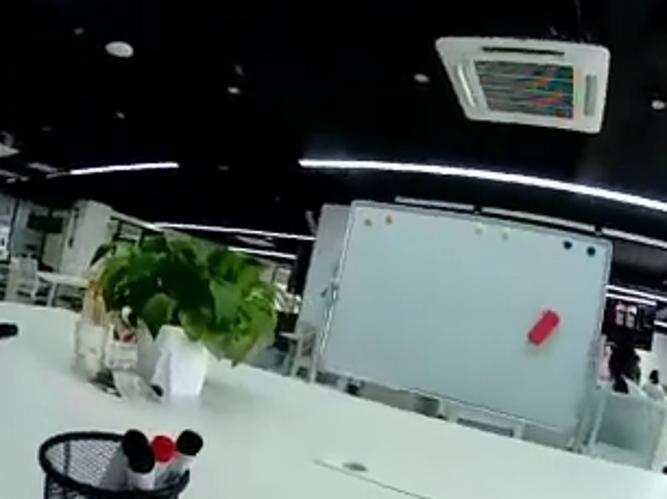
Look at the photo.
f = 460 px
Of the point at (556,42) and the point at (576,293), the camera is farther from the point at (556,42).
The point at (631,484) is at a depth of 0.70m.
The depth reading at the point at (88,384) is 0.69m.
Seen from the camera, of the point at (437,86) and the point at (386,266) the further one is the point at (437,86).
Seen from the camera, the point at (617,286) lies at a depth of 4.92m.
